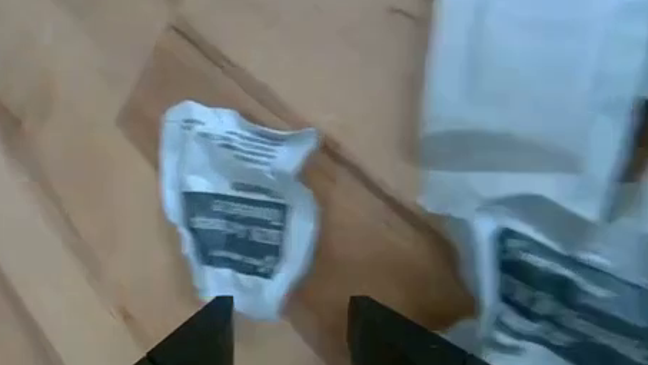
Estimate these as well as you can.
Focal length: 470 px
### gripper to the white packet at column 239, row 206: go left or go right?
Left.

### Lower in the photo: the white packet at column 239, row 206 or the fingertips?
The fingertips.

